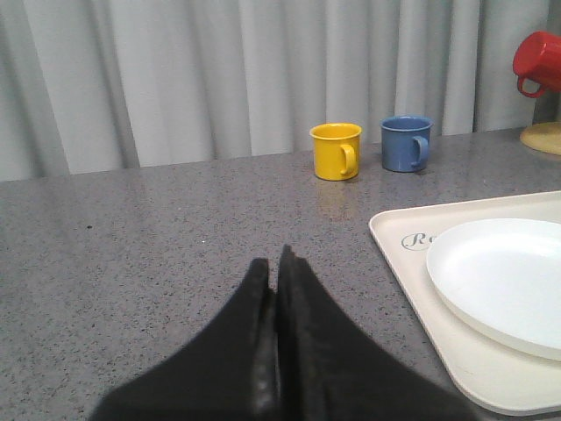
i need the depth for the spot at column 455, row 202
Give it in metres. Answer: 0.544 m
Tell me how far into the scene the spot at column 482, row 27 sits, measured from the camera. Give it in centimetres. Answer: 74.5 cm
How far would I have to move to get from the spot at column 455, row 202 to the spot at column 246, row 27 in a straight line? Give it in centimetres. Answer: 40.8 cm
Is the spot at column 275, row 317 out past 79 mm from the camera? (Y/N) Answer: Y
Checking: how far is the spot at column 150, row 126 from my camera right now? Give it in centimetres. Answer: 72.5 cm
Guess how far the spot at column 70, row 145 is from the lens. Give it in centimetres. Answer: 72.5 cm
